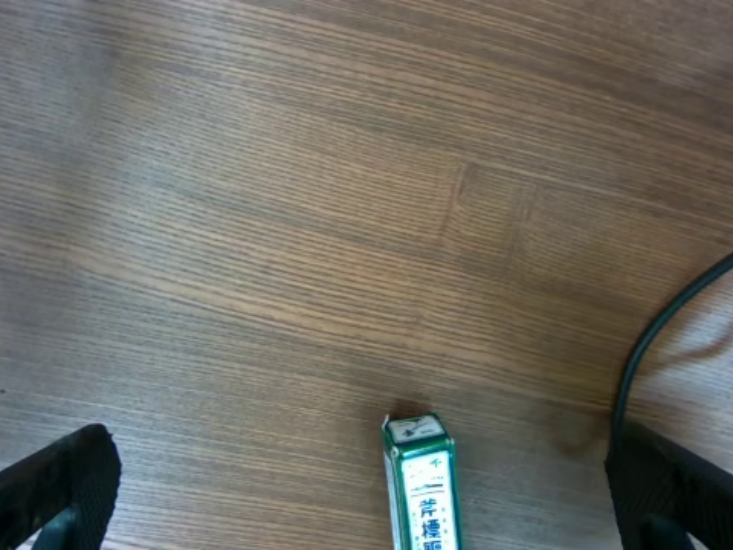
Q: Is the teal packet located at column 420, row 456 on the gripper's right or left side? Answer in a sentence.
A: Horizontally, the teal packet located at column 420, row 456 is offset from the gripper to the right.
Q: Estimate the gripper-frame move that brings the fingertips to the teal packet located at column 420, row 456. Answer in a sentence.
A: The hand-frame displacement from the fingertips to the teal packet located at column 420, row 456 is 0.025 metres to the right, 0.097 metres down and 0.093 metres forward.
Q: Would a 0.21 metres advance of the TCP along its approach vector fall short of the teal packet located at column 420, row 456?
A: No.
